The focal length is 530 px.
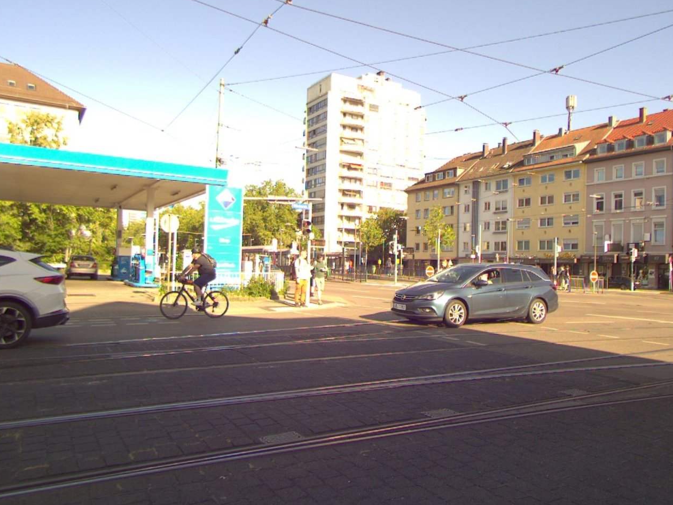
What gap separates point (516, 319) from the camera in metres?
12.9

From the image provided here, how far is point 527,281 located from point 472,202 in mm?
67168

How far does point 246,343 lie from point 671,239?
5866cm

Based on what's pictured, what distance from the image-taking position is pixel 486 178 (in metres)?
77.7

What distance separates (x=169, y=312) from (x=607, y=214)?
193 ft

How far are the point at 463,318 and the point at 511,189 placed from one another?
6431 centimetres

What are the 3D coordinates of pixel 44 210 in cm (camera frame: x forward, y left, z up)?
(4675, 2616, 358)

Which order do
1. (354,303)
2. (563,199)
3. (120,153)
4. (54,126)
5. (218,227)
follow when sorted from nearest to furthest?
(354,303) < (218,227) < (120,153) < (54,126) < (563,199)

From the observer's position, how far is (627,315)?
14.7m

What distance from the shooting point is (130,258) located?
85.3ft

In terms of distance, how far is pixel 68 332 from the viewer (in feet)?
30.5

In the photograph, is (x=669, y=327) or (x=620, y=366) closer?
(x=620, y=366)

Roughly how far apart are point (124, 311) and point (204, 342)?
6618mm

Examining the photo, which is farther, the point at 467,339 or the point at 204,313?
the point at 204,313

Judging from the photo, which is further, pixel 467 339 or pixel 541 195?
pixel 541 195

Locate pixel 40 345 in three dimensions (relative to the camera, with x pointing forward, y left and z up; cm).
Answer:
(767, 435, -131)

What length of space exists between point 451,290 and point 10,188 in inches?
1079

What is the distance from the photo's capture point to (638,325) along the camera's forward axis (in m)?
12.4

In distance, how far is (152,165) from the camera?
21.9 m

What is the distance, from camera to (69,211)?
4241 cm

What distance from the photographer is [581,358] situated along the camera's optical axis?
311 inches

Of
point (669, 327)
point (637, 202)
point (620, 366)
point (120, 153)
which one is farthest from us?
point (637, 202)

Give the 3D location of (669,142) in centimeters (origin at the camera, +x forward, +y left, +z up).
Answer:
(5443, -3416, 1083)
